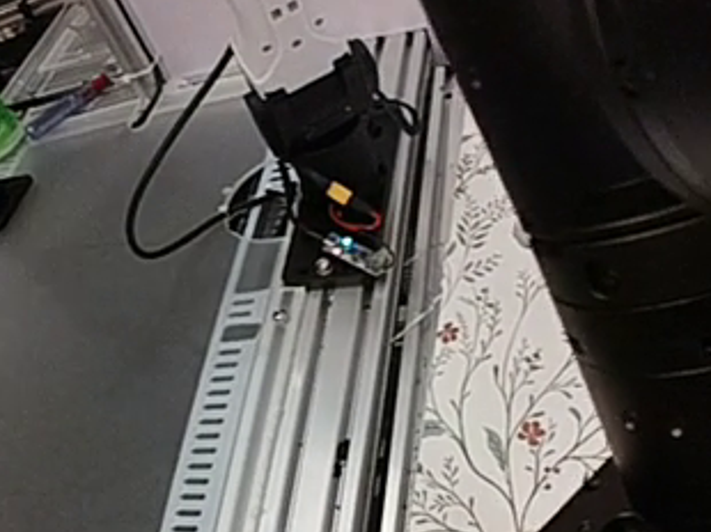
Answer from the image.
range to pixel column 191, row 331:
56.7 cm
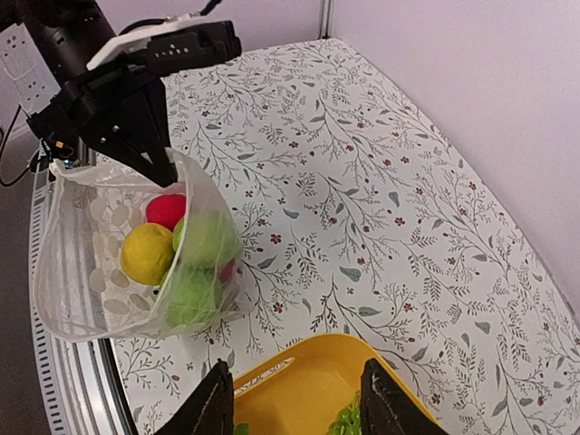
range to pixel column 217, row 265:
31.2 cm
